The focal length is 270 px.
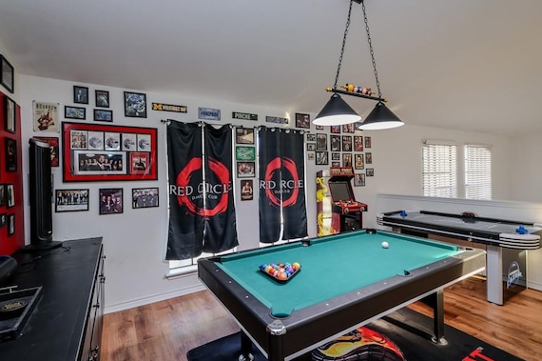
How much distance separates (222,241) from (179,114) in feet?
5.58

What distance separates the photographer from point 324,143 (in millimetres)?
4401

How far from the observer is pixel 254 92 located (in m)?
3.42

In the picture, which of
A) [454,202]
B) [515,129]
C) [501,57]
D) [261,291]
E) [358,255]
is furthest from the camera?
[515,129]

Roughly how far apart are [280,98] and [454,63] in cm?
210

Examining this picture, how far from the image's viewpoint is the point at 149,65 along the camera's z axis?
2583 millimetres

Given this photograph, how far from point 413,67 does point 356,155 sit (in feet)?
5.78

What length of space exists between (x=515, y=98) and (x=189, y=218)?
5.41m

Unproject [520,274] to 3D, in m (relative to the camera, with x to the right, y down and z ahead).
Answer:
(2.95, 1.11, 3.30)

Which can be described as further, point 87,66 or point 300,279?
point 87,66

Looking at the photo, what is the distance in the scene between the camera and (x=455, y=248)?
2.35 m

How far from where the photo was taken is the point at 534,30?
2.67 meters

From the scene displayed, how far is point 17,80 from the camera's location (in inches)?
96.6

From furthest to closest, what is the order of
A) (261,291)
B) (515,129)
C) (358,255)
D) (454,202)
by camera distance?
(515,129)
(454,202)
(358,255)
(261,291)

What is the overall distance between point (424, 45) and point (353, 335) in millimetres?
2861

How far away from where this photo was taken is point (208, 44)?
2370mm

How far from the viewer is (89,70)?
2550mm

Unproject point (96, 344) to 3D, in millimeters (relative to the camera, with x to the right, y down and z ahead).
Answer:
(-1019, 952, 1569)

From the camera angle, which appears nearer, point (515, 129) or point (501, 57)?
point (501, 57)

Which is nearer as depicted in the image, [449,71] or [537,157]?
[449,71]

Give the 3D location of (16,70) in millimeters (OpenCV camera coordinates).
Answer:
(-2362, -1024, 2420)

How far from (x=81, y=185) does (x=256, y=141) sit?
2156mm

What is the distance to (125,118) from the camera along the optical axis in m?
3.00
